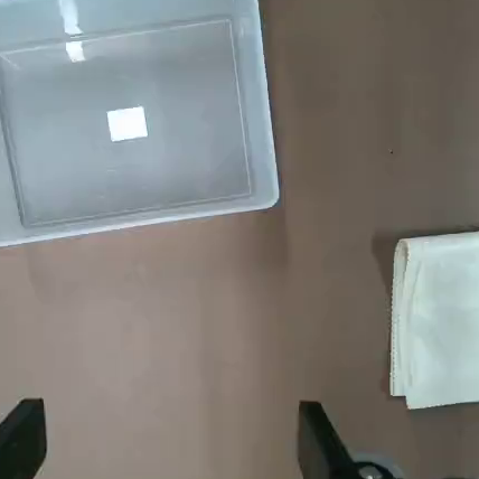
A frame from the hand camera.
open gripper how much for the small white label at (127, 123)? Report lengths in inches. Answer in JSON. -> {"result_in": 2}
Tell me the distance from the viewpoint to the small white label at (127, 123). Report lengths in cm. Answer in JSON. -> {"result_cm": 54}
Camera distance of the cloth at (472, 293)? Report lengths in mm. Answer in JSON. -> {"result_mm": 553}
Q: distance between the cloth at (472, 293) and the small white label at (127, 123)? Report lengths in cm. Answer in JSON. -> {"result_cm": 49}
